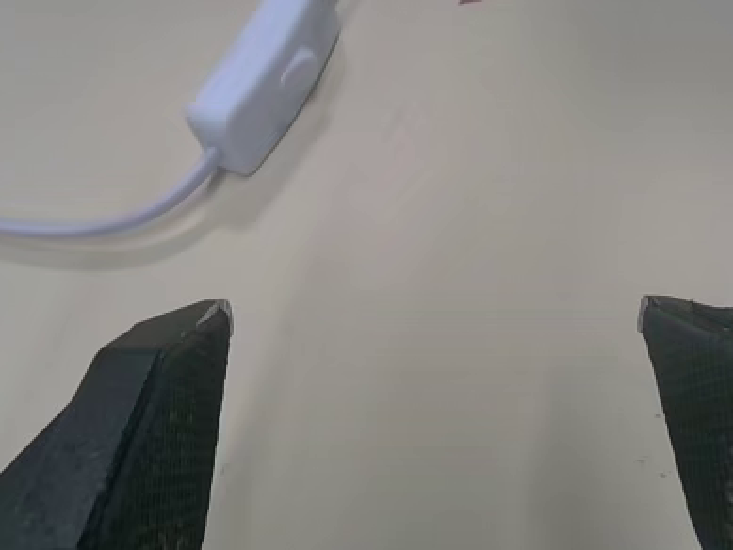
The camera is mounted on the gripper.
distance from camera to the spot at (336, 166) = 19.6 cm
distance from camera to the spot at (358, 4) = 22.1 cm
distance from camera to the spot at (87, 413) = 7.1 cm
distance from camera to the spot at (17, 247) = 20.0 cm
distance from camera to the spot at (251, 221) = 19.2 cm
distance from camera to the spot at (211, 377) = 9.3 cm
